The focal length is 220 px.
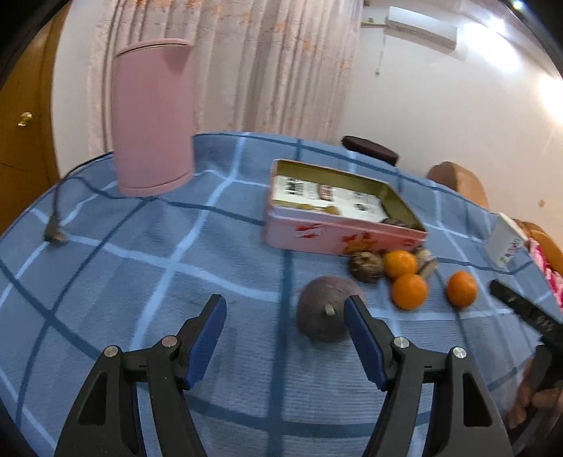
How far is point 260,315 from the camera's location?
160 mm

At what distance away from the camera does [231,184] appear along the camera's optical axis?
321 millimetres

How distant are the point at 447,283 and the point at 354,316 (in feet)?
0.750

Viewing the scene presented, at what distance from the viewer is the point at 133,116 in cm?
19.3

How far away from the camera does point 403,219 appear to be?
11.29 inches

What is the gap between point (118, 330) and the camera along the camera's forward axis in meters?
0.118

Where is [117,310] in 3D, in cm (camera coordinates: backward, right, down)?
(-13.0, -13.4, 5.5)

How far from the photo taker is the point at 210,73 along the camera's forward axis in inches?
32.28

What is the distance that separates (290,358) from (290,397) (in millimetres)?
29

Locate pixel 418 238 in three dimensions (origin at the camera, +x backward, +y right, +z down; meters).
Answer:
(-0.223, 0.162, -0.004)

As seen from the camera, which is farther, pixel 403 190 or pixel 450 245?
pixel 403 190

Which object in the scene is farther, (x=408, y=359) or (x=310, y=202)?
(x=310, y=202)

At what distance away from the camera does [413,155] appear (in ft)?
6.694

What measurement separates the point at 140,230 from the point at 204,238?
0.079 meters

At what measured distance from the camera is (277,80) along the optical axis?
1.140 metres

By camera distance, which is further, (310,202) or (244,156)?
(244,156)

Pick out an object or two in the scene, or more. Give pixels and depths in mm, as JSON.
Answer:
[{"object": "pink tin box", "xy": [337, 231], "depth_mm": 216}, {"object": "purple round fruit", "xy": [325, 318], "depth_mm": 131}, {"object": "brown fruit", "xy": [366, 265], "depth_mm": 201}, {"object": "tall pink canister", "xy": [152, 116], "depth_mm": 207}]

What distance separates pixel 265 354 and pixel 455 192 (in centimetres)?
53.6
